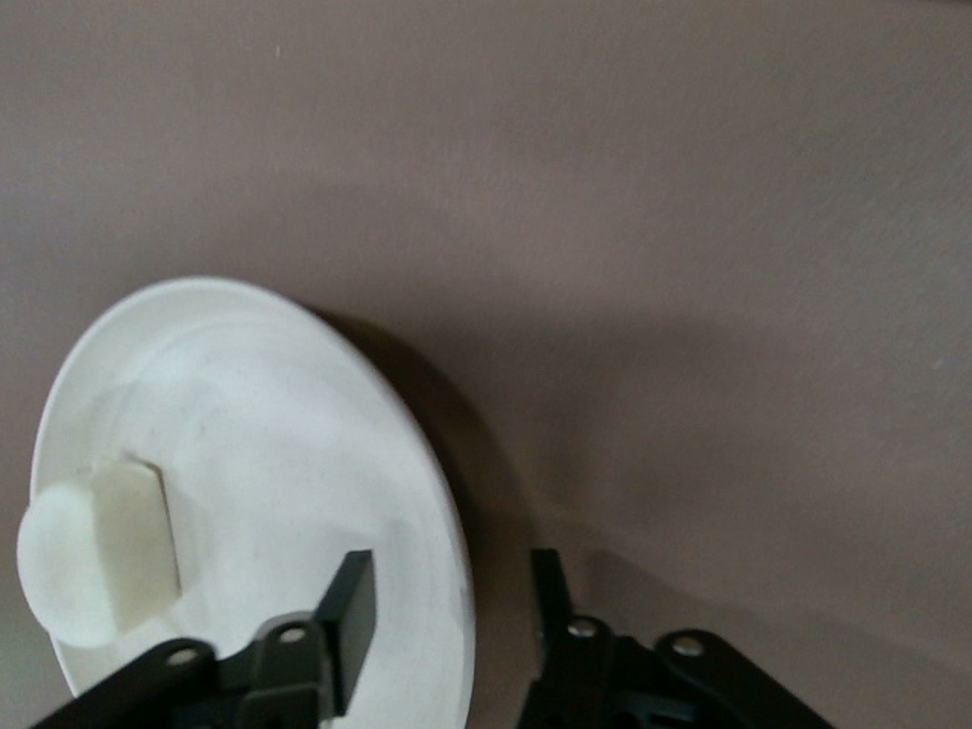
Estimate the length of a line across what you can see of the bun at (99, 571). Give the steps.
True span ~ 6.0 cm
Opposite edges: (77, 476), (115, 639)
Apparent span = sqrt((115 - 77)**2 + (639 - 476)**2) = 167 px
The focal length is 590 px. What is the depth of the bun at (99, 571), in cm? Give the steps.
Depth = focal length * true span / apparent span = 590 * 6.0 / 167 = 21.2 cm
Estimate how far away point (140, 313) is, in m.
0.20
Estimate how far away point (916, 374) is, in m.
0.14
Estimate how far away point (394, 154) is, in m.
0.19
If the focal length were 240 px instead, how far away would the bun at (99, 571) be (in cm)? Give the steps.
Depth = focal length * true span / apparent span = 240 * 6.0 / 167 = 8.6 cm
